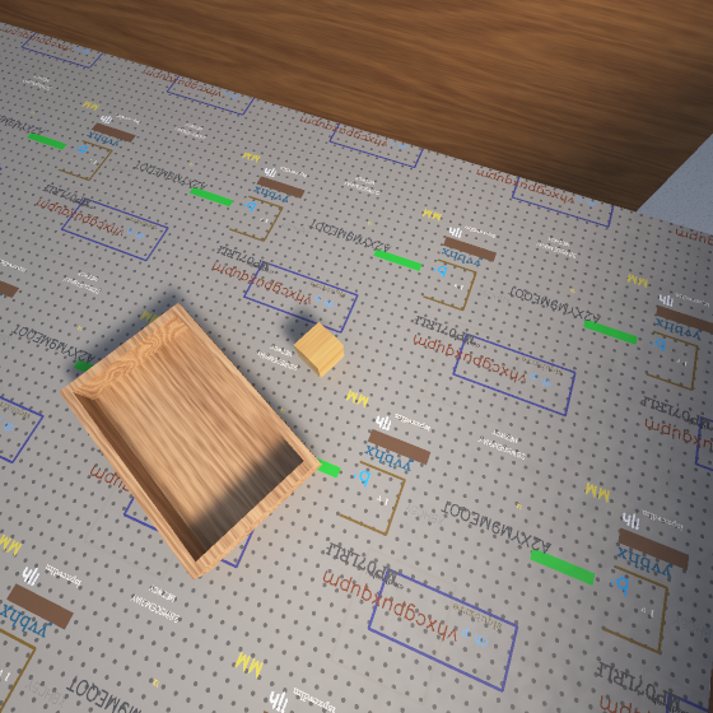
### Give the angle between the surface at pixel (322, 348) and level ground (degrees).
0°

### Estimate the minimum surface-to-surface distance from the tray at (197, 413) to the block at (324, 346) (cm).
4.5 centimeters

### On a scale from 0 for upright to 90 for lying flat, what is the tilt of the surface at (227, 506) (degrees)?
90°

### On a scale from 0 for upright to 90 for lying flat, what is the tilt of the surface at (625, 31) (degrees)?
0°

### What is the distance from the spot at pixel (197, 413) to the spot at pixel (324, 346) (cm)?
11.6 centimeters

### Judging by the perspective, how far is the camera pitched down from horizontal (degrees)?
71°

